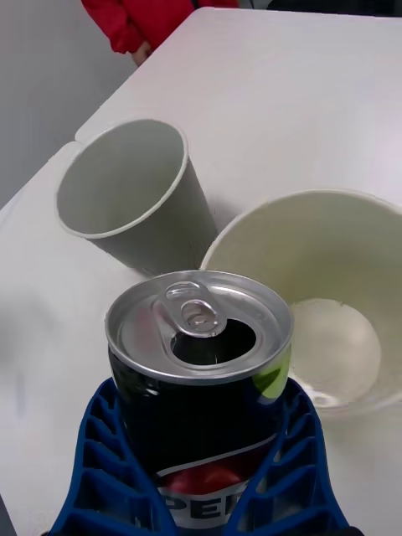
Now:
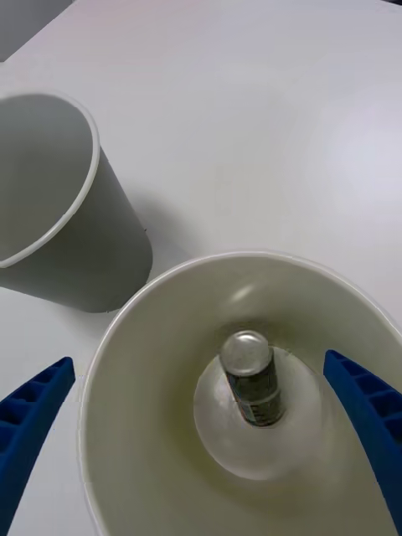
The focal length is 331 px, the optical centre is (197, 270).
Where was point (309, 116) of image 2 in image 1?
[345, 115]
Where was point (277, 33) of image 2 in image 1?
[308, 58]
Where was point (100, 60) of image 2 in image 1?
[165, 106]
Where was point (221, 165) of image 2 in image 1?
[274, 165]
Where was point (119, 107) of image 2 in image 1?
[184, 137]
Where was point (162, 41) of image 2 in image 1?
[213, 83]
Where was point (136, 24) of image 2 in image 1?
[190, 75]
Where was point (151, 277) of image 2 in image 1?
[226, 258]
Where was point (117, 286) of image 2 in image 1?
[203, 259]
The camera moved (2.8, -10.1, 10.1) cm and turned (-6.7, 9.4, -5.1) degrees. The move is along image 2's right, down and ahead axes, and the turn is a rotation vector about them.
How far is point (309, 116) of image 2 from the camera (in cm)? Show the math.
Match in image 1: (345, 115)
Lens distortion: small
Corrected for the turn = (345, 115) rotated by (6.7, -9.4, 5.1) degrees = (305, 88)
Parallax in y = 88 − 116 = -28 px
Pixels from centre = 88 − 270 = -182 px
Depth = (focal length × move down − pixels from centre × move ahead) / parallax = (331 × (-10.1) − (-182) × 10.1) / (-28) = (-3343.1 − (-1838.2)) / (-28) = -1504.9 / (-28) = 53.7 cm
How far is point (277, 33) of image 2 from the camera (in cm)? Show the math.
Match in image 1: (308, 58)
Lens distortion: too large to triangulate
Depth by eye ≈ 63.1 cm
